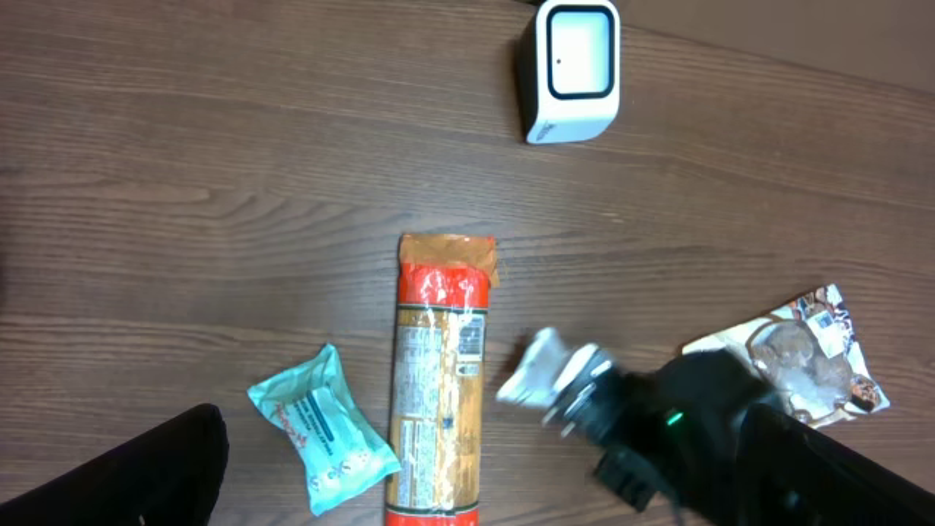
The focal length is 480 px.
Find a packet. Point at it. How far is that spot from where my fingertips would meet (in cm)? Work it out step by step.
Where the fingertips would meet: pixel (465, 432), depth ≈ 9.5 cm
Packet: pixel (303, 401), depth ≈ 40.3 cm
Forward = object depth - fingertip depth = 40.3 - 9.5 = 30.8 cm
Right of the fingertips ≈ -14.2 cm
Down from the fingertips ≈ 8.3 cm
Straight-line distance = √(forward² + right² + down²) = √(30.8² + (-14.2)² + 8.3²) = 34.9 cm
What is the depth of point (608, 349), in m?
0.516
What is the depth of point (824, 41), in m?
0.640
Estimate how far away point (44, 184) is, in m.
0.407
